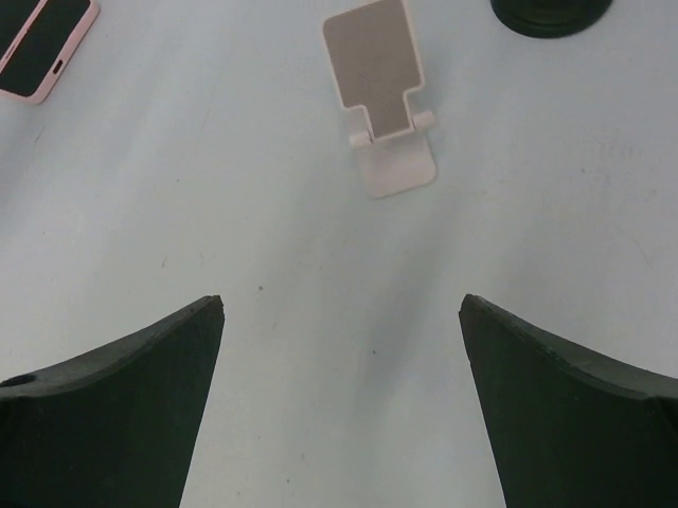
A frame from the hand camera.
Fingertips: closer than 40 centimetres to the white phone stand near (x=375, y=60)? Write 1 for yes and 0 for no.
1

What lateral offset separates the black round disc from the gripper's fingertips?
17.8 centimetres right

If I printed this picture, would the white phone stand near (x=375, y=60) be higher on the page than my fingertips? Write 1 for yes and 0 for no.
1

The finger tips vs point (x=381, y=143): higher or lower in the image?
lower

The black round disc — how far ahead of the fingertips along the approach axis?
33.3 centimetres

